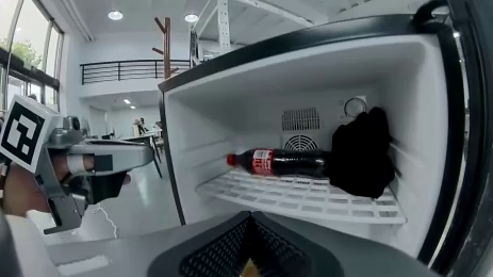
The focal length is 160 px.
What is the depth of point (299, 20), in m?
1.048
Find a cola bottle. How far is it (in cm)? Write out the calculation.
Location: (267, 162)
Edge pixels: (277, 176), (278, 149)
Span in pixels = sqrt((278 - 277)**2 + (176 - 149)**2) = 27 px
Physical span ~ 5.5 cm
Depth = focal length * physical span / span in pixels = 160 * 5.5 / 27 = 32.6 cm
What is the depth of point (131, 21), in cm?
385.6
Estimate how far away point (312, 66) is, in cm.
17.0
